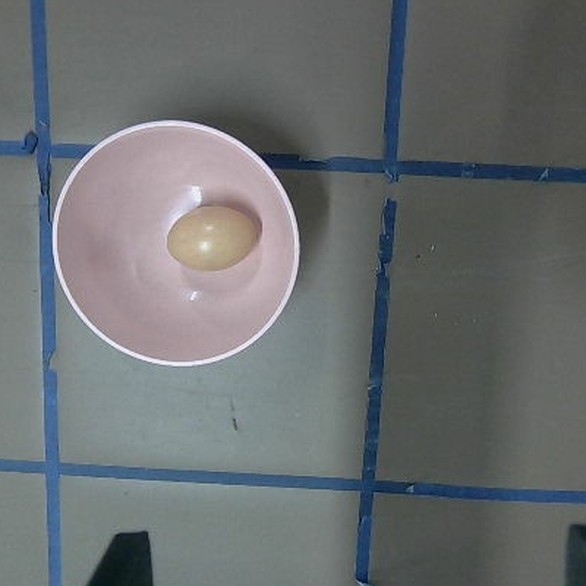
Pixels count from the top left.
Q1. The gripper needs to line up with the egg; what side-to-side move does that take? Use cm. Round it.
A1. left 7 centimetres

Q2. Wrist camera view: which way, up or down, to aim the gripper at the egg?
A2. up

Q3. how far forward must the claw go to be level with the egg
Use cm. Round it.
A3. around 29 centimetres

